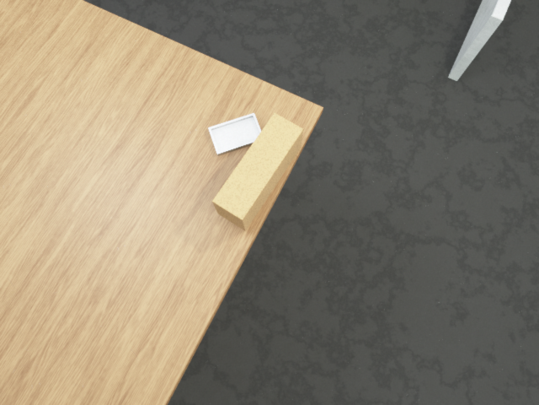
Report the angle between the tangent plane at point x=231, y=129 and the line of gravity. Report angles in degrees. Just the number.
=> 88
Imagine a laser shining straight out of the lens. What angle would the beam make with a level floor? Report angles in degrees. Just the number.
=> 73
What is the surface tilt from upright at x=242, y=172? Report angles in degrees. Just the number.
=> 90
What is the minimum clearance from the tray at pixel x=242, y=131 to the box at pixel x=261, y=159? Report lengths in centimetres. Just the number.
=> 1.0
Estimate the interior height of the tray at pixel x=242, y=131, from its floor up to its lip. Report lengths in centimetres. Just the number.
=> 0.8
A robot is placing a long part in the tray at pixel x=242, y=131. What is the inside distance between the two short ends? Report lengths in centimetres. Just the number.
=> 10.7
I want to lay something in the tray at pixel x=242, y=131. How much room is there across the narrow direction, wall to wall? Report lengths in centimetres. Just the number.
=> 6.2
